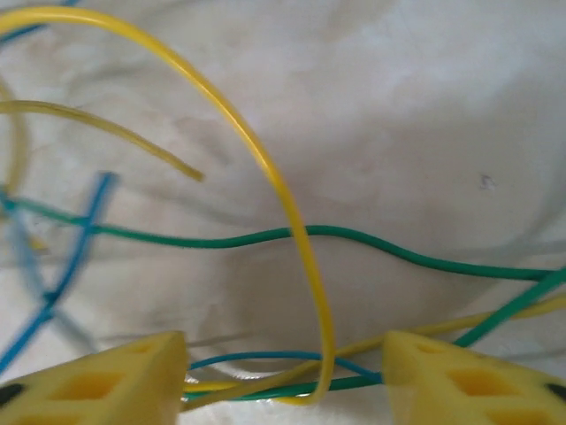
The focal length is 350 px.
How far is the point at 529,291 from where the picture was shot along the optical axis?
96mm

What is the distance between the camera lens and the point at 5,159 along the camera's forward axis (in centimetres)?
13.6

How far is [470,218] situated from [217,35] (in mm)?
99

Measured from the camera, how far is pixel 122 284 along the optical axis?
12.5 cm

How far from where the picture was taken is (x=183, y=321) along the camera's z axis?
119mm

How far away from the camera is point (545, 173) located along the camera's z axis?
0.310 ft

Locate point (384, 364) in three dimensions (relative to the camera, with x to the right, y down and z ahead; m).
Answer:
(0.027, 0.040, 0.093)

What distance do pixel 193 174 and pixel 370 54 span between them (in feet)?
0.223

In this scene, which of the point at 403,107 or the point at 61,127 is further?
the point at 61,127

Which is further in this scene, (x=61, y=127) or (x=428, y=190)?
(x=61, y=127)

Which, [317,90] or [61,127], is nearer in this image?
[317,90]

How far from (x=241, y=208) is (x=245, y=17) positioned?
63mm

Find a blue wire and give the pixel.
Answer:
(266, 355)

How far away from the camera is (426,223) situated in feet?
0.333

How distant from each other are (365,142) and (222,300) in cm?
6.9

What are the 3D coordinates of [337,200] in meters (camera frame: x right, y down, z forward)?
(0.017, -0.005, 0.107)

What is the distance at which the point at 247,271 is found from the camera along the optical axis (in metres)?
0.114

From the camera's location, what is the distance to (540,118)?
0.311 feet
